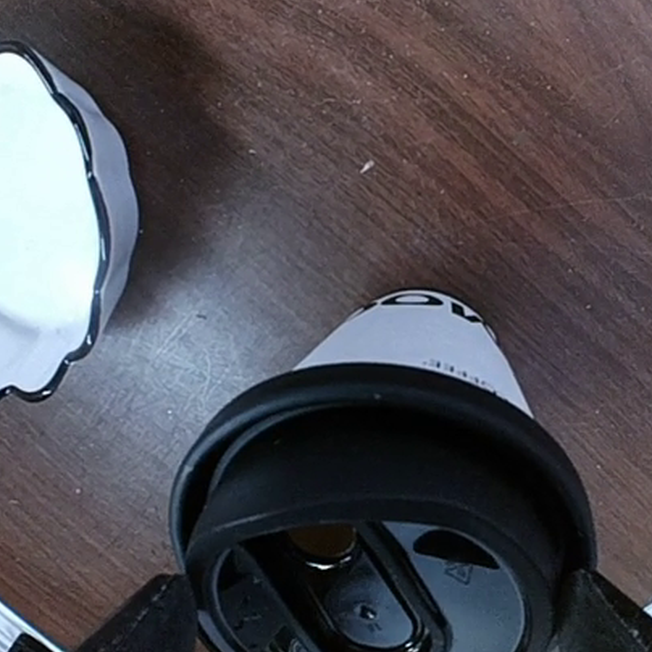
Prompt: What's the planar correction from the current tool axis to the scalloped white bowl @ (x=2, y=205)? Answer in a sentence.
Response: To point right at the scalloped white bowl, I need to shift 157 millimeters to the left and 53 millimeters up.

Prompt: The scalloped white bowl — how far ahead of the fingertips along the approach axis? Answer in a sentence.
Response: Moving straight along its axis, the tool tip reaches the level of the scalloped white bowl after 133 millimeters.

